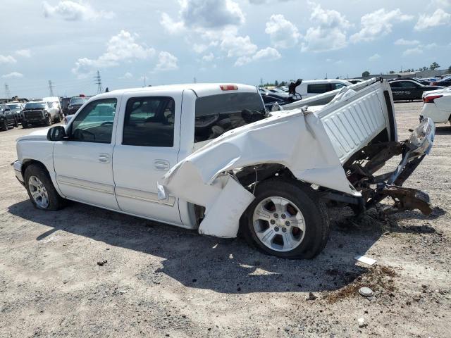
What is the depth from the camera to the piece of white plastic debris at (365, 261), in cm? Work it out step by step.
Edges: (354, 257), (375, 263)
Physical size parallel to the image plane: about 21.1 cm
Size in pixels = sqrt((375 - 354)^2 + (263 - 257)^2) = 22 px
Focal length: about 390 px
Distance from the camera = focal length * physical size / size in pixels = 390 * 21.1 / 22 = 374.0 cm
